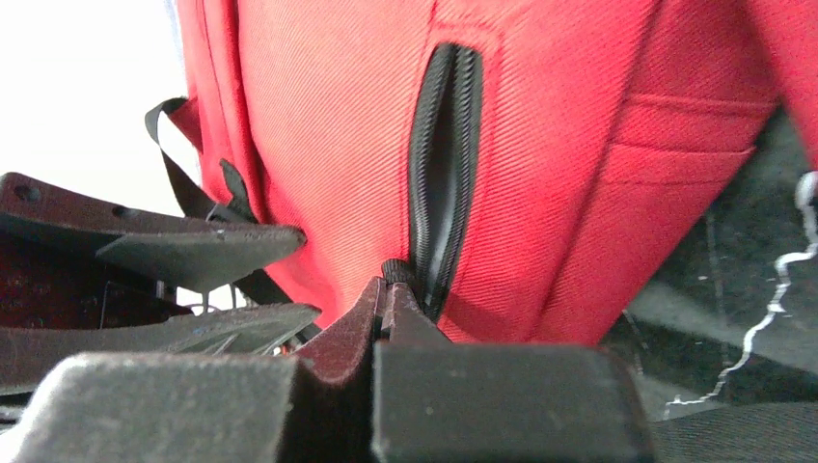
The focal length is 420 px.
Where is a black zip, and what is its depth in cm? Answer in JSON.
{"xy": [449, 100], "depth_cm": 10.9}
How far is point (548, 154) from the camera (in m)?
0.102
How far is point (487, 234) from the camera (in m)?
0.121
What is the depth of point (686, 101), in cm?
9.2
